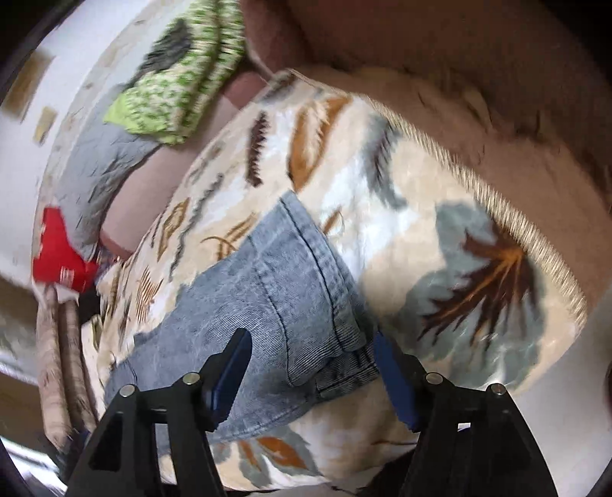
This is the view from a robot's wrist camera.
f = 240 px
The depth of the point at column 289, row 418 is 7 inches.
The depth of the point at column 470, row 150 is 6 inches.
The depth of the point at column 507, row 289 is 5 inches.
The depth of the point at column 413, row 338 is 6 inches.
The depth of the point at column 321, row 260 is 8 inches.
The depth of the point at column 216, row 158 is 18 inches.
